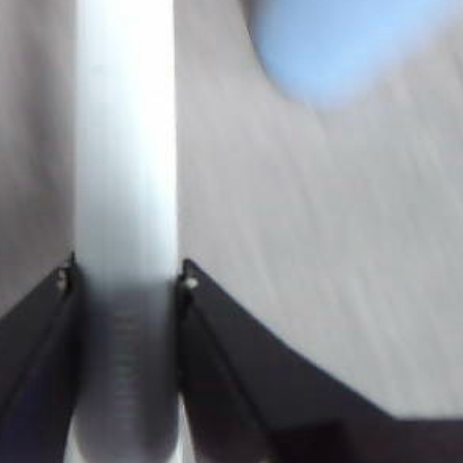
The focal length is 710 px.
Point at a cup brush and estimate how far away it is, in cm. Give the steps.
Pixel: (125, 76)
Endpoints: (75, 123), (176, 123)
Size in pixels = 176 - 75 = 101 px
True size ≈ 1.7 cm
Distance = focal length * true size / size in pixels = 710 * 1.7 / 101 = 12.0 cm
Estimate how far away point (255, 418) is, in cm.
8.1
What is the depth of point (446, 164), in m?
0.356
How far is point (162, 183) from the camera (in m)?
0.117
